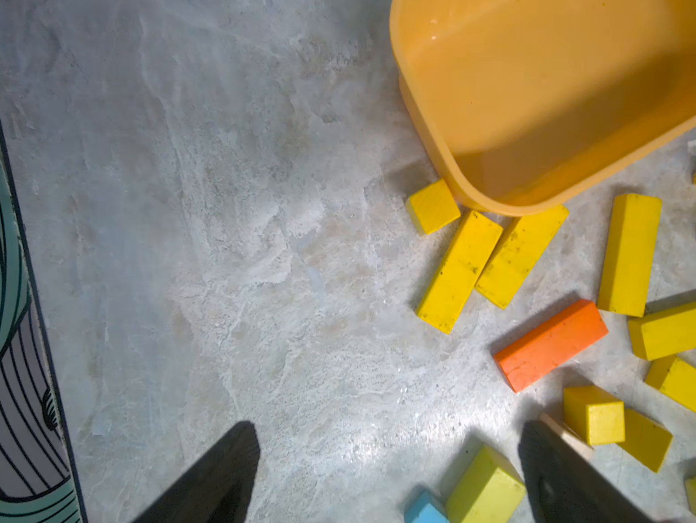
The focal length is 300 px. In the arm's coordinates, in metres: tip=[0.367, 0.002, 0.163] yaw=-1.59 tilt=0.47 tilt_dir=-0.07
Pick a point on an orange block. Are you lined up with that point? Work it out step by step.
Orange block: at (575, 328)
Going straight down, the gripper lands at: (384, 325)
Error right in the picture ≈ 0.151 m
Error up in the picture ≈ -0.002 m
Picture right, in the arm's axes = (cos(yaw), sin(yaw)) = (cos(-1.59), sin(-1.59)) = (-0.019, -1.000)
Picture up, in the arm's axes = (-sin(yaw), cos(yaw)) = (1.000, -0.019)
Move = error right × picture right + error up × picture up = 0.151 × (-0.019, -1.000) + (-0.002) × (1.000, -0.019) = (-0.005, -0.151) m
Target = tip + move = (0.367, 0.002) + (-0.005, -0.151) = (0.362, -0.149) m
Distance to move = √((-0.005)² + (-0.151)²) = 0.151 m
Lined up (within 0.02 m)? 0.151 ≥ 0.02, so no
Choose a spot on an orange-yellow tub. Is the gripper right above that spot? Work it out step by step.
Orange-yellow tub: at (551, 79)
Going straight down, the gripper lands at: (384, 325)
Error right in the picture ≈ 0.136 m
Error up in the picture ≈ 0.187 m
Picture right, in the arm's axes = (cos(yaw), sin(yaw)) = (cos(-1.59), sin(-1.59)) = (-0.019, -1.000)
Picture up, in the arm's axes = (-sin(yaw), cos(yaw)) = (1.000, -0.019)
Move = error right × picture right + error up × picture up = 0.136 × (-0.019, -1.000) + 0.187 × (1.000, -0.019) = (0.184, -0.140) m
Target = tip + move = (0.367, 0.002) + (0.184, -0.140) = (0.551, -0.138) m
Distance to move = √(0.184² + (-0.140)²) = 0.231 m
Lined up (within 0.02 m)? 0.231 ≥ 0.02, so no
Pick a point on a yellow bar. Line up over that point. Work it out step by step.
Yellow bar: at (635, 220)
Going straight down, the gripper lands at: (384, 325)
Error right in the picture ≈ 0.200 m
Error up in the picture ≈ 0.079 m
Picture right, in the arm's axes = (cos(yaw), sin(yaw)) = (cos(-1.59), sin(-1.59)) = (-0.019, -1.000)
Picture up, in the arm's axes = (-sin(yaw), cos(yaw)) = (1.000, -0.019)
Move = error right × picture right + error up × picture up = 0.200 × (-0.019, -1.000) + 0.079 × (1.000, -0.019) = (0.075, -0.202) m
Target = tip + move = (0.367, 0.002) + (0.075, -0.202) = (0.442, -0.200) m
Distance to move = √(0.075² + (-0.202)²) = 0.215 m
Lined up already (within 0.02 m)? 0.215 ≥ 0.02, so no
